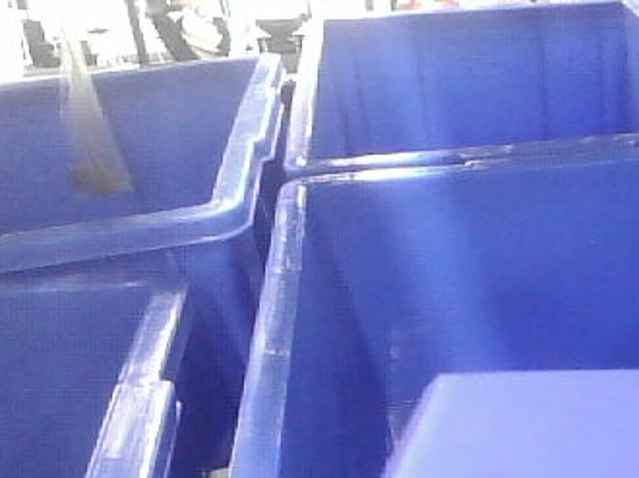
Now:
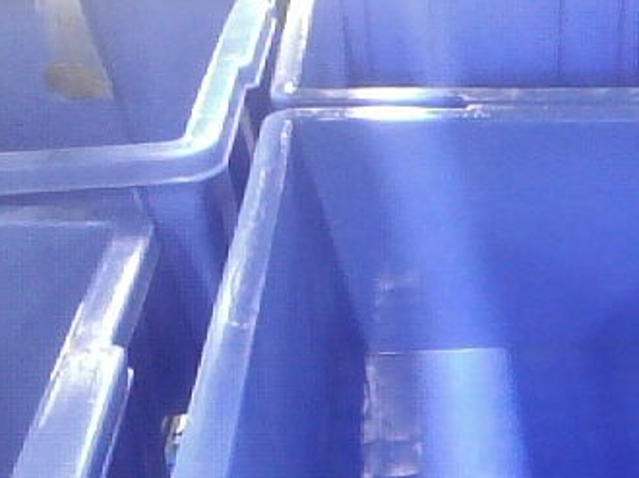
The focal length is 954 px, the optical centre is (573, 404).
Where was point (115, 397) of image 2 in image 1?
[167, 425]
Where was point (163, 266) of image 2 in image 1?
[198, 322]
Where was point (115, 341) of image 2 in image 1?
[163, 376]
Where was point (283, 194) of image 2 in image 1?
[304, 247]
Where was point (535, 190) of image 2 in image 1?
[535, 233]
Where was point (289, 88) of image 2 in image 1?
[300, 161]
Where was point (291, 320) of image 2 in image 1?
[319, 358]
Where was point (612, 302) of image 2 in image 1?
[616, 335]
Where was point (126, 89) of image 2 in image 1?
[146, 183]
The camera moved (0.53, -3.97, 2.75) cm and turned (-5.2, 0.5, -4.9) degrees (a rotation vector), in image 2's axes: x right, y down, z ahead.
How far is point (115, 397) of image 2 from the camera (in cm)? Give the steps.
Match in image 1: (167, 425)
Lens distortion: small
With the camera's turn undone = (167, 425) rotated by (5.2, -0.5, 4.9) degrees = (159, 303)
Parallax in y = 303 - 397 = -94 px
Pixels from centre = 303 - 404 = -101 px
Depth = (focal length × move down - pixels from centre × move ahead) / parallax = (954 × (-3.97) - (-101) × 2.75) / (-94) = (-3787.38 - (-277.75)) / (-94) = -3509.63 / (-94) = 37.3 cm
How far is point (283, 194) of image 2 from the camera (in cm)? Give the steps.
Match in image 1: (304, 247)
Lens distortion: small
With the camera's turn undone = (304, 247) rotated by (5.2, -0.5, 4.9) degrees = (308, 133)
Parallax in y = 133 - 194 = -61 px
Pixels from centre = 133 - 404 = -271 px
Depth = (focal length × move down - pixels from centre × move ahead) / parallax = (954 × (-3.97) - (-271) × 2.75) / (-61) = (-3787.38 - (-745.25)) / (-61) = -3042.13 / (-61) = 49.9 cm
